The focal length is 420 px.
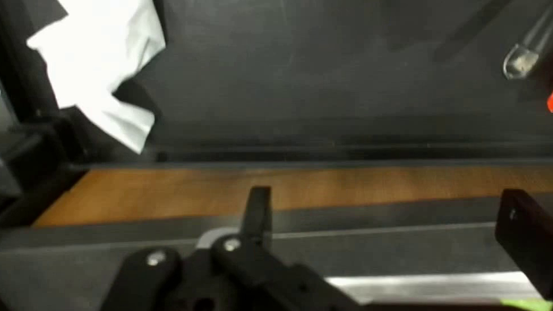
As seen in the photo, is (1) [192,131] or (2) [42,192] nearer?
(1) [192,131]

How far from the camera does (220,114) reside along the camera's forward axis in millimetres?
364

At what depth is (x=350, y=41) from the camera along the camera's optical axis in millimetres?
311

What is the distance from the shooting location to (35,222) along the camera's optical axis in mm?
477

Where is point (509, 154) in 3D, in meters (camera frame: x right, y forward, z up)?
(0.188, 0.321, 0.001)

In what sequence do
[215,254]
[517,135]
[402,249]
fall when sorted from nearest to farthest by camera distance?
1. [215,254]
2. [517,135]
3. [402,249]

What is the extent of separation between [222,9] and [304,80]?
81 mm

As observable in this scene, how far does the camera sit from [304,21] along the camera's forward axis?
0.310 m

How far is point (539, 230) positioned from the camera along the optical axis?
4.96 inches

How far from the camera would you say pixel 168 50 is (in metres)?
0.342

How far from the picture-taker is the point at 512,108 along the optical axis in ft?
1.025

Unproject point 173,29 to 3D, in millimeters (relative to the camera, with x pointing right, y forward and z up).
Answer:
(-80, 332, 99)

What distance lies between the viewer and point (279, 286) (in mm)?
90

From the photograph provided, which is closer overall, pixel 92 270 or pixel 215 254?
pixel 215 254

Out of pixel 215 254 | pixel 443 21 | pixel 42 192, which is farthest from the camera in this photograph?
pixel 42 192

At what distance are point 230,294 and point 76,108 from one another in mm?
321

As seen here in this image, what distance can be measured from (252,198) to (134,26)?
230 mm

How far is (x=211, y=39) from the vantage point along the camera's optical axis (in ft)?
1.084

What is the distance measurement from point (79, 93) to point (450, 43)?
0.960ft

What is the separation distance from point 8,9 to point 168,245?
23.4cm

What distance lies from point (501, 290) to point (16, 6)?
47.1 cm

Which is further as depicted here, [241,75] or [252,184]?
[252,184]

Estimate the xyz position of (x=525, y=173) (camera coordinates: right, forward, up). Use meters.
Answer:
(0.221, 0.351, -0.016)
